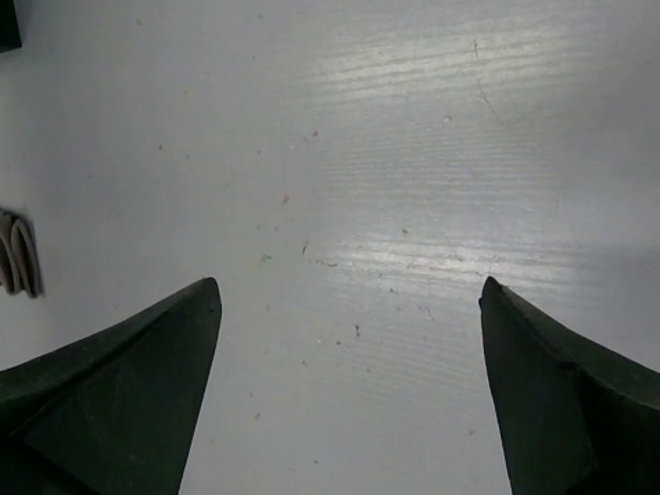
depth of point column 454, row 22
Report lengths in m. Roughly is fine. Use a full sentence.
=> Relative to the camera, point column 454, row 22 sits at a depth of 0.22 m.
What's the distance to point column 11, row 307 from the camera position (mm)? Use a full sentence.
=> The distance from the camera to point column 11, row 307 is 532 mm.
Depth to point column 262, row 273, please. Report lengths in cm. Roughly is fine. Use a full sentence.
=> Relative to the camera, point column 262, row 273 sits at a depth of 32 cm.
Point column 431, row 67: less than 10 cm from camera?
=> No
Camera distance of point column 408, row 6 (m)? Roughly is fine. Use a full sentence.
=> Point column 408, row 6 sits 0.23 m from the camera.
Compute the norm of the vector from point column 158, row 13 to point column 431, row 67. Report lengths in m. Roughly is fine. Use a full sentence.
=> The distance separating point column 158, row 13 and point column 431, row 67 is roughly 0.18 m.
